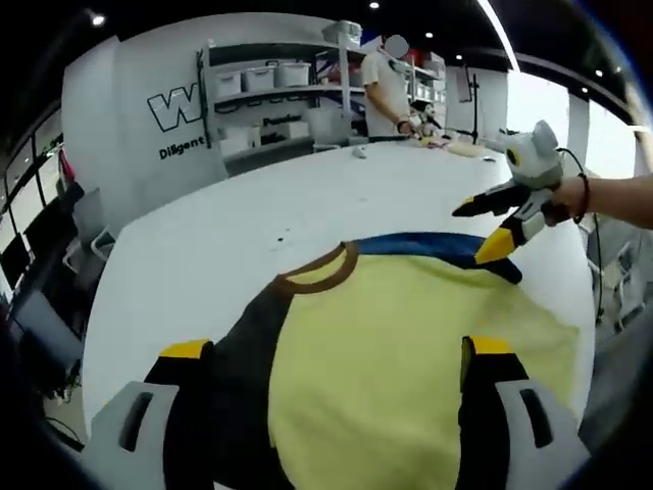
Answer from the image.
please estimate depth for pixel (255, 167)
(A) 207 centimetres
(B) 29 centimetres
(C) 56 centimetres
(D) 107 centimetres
A
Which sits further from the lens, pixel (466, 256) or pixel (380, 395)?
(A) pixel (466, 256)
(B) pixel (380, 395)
A
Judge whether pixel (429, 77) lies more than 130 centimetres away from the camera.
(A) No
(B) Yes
B
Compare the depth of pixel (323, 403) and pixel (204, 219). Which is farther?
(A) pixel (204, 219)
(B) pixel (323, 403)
A
